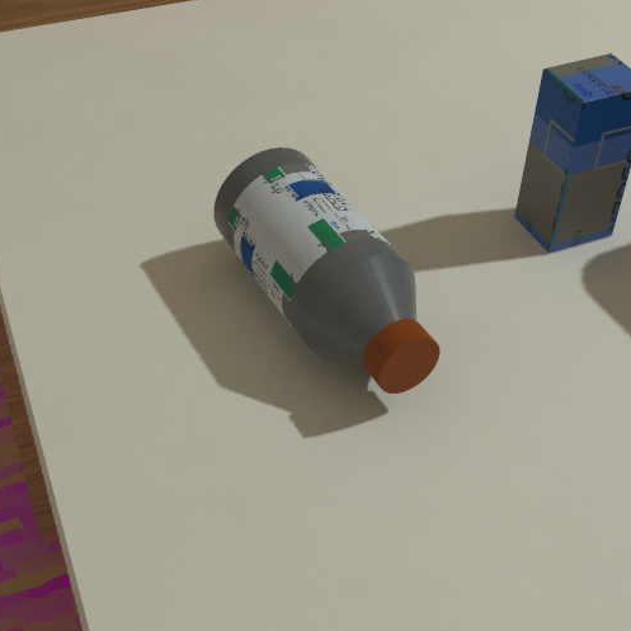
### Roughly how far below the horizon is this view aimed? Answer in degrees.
43

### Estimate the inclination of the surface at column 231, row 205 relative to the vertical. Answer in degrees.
28

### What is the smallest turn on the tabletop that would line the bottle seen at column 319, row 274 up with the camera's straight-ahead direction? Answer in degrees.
31

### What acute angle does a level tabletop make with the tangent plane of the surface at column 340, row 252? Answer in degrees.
12

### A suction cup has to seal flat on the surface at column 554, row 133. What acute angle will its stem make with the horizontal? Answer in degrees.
0

